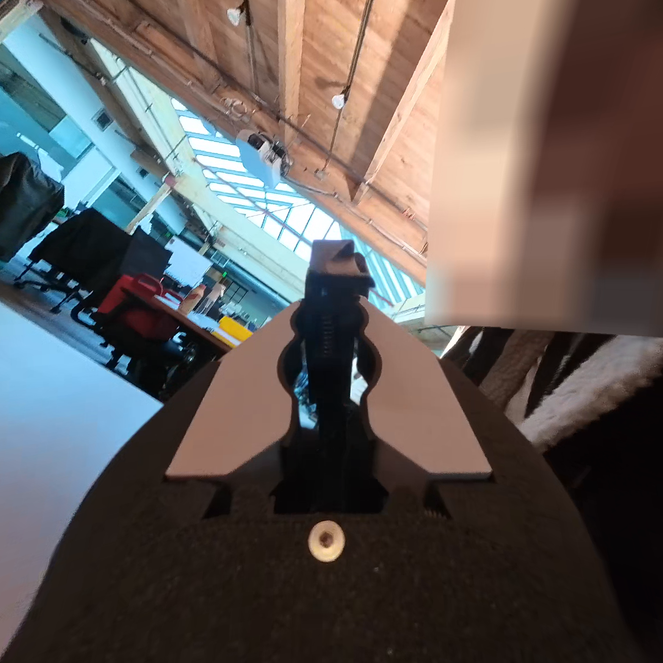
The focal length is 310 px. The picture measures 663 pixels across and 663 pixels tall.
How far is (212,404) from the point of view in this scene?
0.079 m

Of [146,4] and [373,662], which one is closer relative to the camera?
[373,662]

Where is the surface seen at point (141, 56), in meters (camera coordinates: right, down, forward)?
(-2.539, -3.683, 4.063)

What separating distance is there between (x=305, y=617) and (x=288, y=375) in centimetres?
6.7

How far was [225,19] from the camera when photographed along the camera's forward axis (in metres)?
3.293

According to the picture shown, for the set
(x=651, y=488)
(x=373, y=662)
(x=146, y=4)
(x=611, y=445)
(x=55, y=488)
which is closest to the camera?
(x=373, y=662)

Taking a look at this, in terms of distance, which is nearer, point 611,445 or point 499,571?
point 499,571

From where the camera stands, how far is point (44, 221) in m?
2.299

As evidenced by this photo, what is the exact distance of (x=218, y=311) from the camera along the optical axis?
342.3 centimetres

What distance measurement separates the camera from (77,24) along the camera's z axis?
12.857ft

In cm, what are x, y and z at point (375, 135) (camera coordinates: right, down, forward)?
(49.2, -221.7, 342.1)

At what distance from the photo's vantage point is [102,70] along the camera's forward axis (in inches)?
194.30

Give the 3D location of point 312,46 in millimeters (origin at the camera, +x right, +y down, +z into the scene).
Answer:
(-191, -2778, 2949)

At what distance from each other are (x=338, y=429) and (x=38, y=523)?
27.7 centimetres

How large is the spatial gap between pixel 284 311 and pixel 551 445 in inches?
8.42

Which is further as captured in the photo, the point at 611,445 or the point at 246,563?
the point at 611,445

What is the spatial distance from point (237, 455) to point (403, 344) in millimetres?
61

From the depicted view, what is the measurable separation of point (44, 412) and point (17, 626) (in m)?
0.249

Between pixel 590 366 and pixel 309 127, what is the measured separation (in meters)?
4.643

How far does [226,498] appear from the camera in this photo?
6.3 cm

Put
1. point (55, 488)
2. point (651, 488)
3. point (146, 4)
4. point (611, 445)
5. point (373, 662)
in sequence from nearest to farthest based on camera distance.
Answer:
1. point (373, 662)
2. point (651, 488)
3. point (611, 445)
4. point (55, 488)
5. point (146, 4)

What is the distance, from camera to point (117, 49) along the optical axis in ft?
13.102

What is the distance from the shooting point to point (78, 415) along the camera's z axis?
1.293 ft
